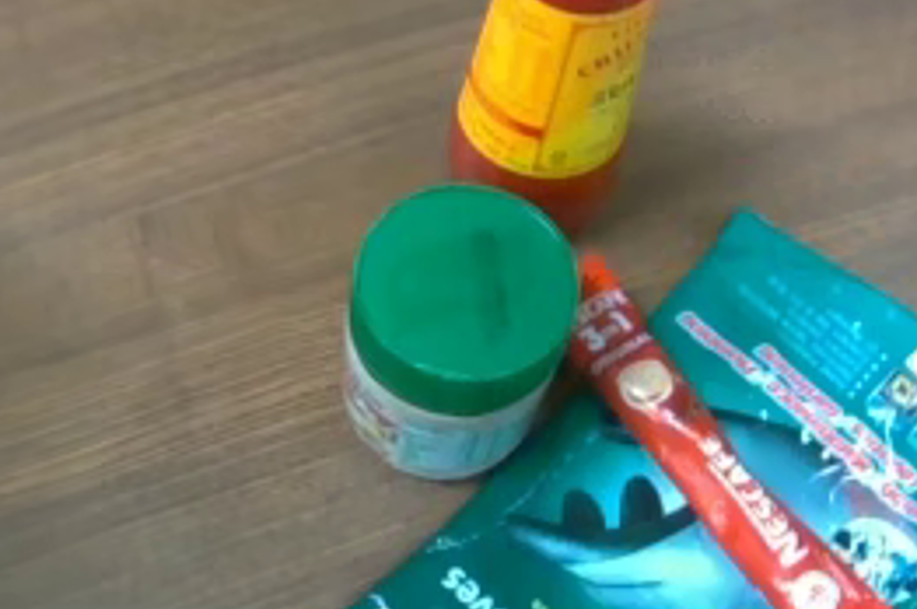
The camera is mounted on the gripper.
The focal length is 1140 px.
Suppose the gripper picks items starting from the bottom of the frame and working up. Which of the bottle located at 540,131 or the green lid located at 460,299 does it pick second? The bottle
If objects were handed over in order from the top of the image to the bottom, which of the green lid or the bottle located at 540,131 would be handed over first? The bottle
